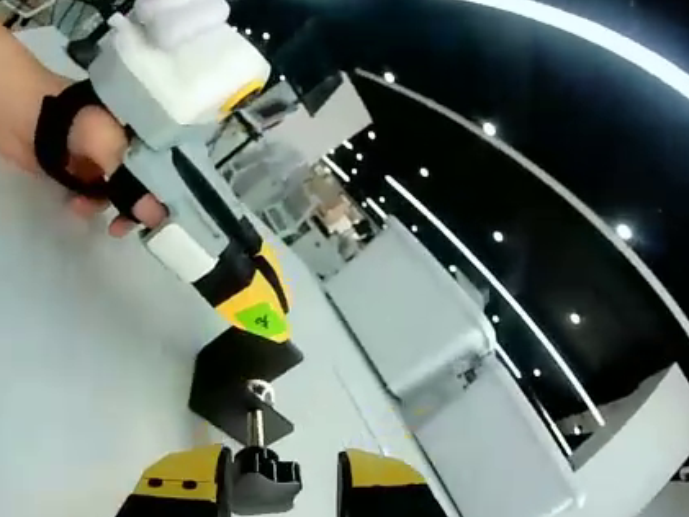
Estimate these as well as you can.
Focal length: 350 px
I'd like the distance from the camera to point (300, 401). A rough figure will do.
Maybe 29 centimeters.
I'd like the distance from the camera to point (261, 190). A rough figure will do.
Maybe 360 centimeters.
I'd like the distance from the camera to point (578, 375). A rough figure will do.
Maybe 405 centimeters.
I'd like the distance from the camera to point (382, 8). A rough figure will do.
Maybe 316 centimeters.
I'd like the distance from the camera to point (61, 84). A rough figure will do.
Maybe 12 centimeters.
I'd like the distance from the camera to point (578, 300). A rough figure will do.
Maybe 348 centimeters.
